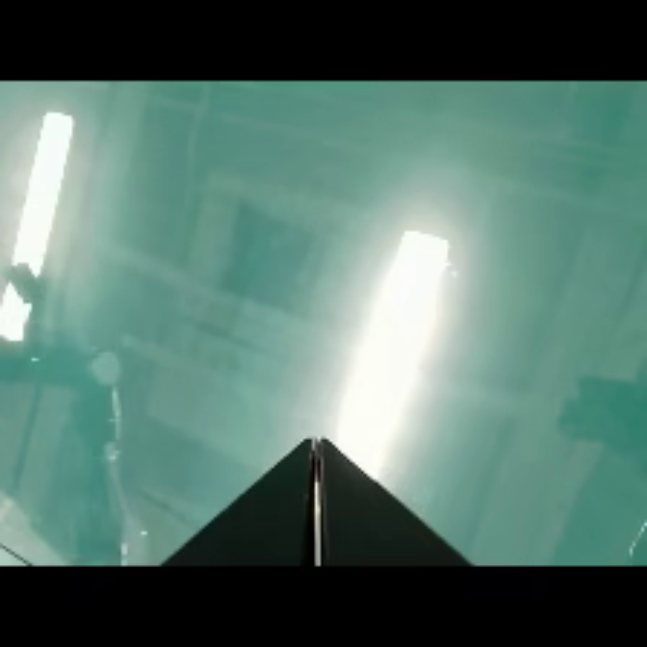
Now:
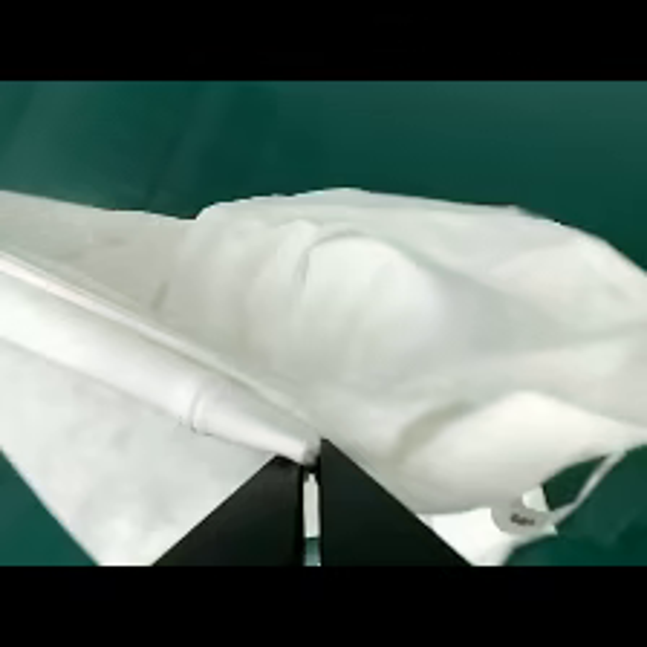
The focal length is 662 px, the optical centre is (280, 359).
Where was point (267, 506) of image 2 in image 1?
on the gripper
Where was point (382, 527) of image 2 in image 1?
on the gripper
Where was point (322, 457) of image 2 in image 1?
on the gripper
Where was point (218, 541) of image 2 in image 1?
on the gripper
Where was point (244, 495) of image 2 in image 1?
on the gripper
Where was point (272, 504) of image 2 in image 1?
on the gripper
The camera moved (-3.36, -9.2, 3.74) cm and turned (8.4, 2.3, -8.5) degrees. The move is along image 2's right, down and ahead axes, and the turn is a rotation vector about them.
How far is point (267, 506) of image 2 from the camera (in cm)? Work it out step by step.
In image 1: it moves with the camera, so can't triangulate
Depth ≈ 12.5 cm
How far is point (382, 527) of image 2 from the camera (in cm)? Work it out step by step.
In image 1: it moves with the camera, so can't triangulate
Depth ≈ 11.5 cm
